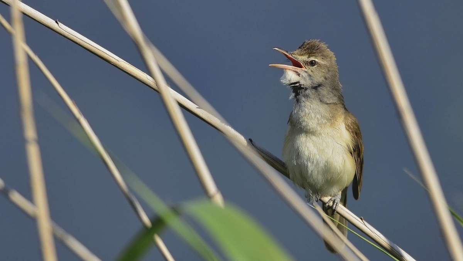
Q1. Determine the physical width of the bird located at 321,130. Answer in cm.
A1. 5.5 centimeters

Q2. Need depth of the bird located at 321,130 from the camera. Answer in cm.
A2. 50.0 centimeters

